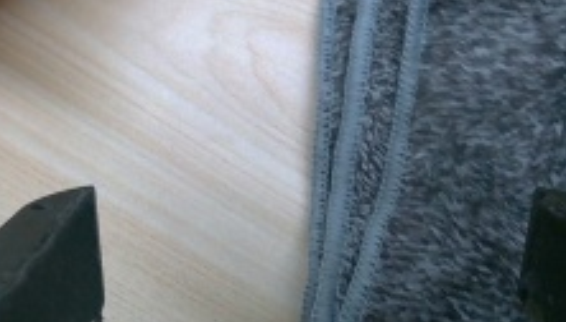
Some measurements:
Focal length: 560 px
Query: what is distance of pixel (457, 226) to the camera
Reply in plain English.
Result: Roughly 14.0cm.
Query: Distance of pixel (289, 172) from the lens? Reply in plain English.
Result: About 16.4cm.
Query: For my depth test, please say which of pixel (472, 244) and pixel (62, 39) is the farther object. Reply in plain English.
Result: Looks like pixel (62, 39).
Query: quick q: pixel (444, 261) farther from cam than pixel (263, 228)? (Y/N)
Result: N
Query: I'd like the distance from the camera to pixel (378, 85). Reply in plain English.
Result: Its depth is about 15.9cm.
